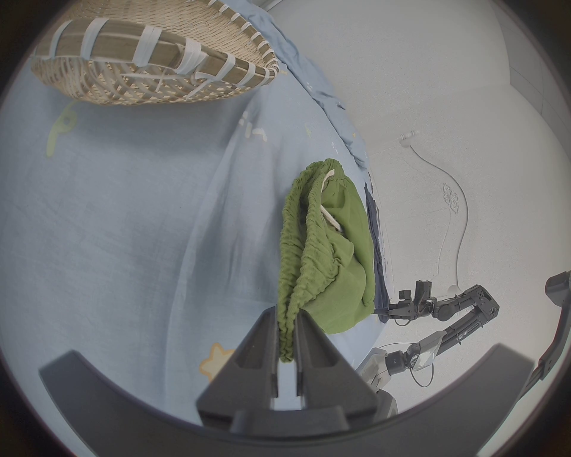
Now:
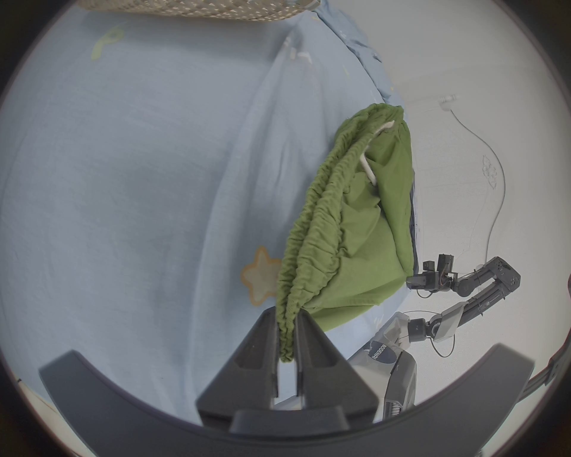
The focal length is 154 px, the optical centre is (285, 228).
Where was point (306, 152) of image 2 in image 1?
[256, 239]
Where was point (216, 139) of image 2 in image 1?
[164, 251]
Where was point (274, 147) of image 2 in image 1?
[222, 245]
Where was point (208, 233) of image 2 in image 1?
[166, 337]
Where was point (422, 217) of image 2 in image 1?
[389, 250]
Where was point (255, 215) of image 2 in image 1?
[206, 315]
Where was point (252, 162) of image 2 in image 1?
[200, 266]
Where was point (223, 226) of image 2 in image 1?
[178, 330]
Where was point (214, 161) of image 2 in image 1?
[164, 274]
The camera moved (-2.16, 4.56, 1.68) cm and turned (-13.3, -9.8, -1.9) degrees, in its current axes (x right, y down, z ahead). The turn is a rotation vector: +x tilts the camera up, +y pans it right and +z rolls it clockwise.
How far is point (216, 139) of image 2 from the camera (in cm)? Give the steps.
Match in image 1: (164, 251)
Lens distortion: too large to triangulate
Estimated depth ≈ 8.2 cm
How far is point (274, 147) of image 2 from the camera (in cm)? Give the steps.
Match in image 1: (222, 245)
Lens distortion: too large to triangulate
Estimated depth ≈ 11.0 cm
